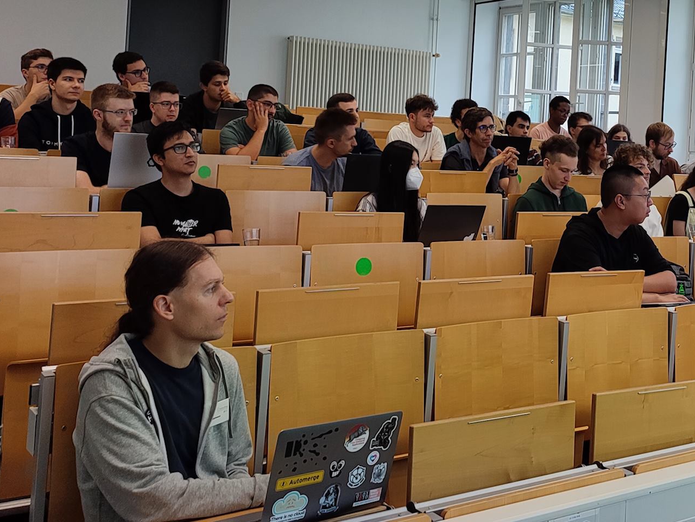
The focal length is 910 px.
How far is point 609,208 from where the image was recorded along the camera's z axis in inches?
153

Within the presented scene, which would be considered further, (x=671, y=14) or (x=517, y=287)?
(x=671, y=14)

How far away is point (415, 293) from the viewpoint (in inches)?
143

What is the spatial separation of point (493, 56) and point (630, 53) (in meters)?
2.29

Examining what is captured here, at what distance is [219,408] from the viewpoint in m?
2.03

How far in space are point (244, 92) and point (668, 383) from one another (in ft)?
25.6

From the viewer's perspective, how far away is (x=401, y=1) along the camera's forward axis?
1086cm

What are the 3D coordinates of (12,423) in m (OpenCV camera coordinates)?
(-0.86, 0.42, 2.39)

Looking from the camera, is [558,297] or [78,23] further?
[78,23]

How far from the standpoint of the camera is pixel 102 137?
4.43 meters

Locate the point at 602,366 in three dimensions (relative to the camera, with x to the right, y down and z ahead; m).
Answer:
(0.84, 0.35, 2.95)

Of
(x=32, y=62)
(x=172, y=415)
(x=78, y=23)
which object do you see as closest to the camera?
(x=172, y=415)

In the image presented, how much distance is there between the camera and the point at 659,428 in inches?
99.7

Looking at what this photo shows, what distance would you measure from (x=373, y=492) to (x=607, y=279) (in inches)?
69.3

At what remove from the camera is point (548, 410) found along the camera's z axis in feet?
7.63

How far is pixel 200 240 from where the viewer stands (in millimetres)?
3625

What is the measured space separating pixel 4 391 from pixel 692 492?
5.90 feet

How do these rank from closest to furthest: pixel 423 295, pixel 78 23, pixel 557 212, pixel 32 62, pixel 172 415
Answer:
1. pixel 172 415
2. pixel 423 295
3. pixel 557 212
4. pixel 32 62
5. pixel 78 23

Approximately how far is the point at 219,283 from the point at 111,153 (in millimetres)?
2557

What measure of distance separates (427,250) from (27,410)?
1730mm

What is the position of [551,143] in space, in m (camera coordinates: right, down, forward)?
(1.05, -0.60, 4.60)

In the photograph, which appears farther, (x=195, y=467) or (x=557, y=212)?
(x=557, y=212)

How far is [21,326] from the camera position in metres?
2.65
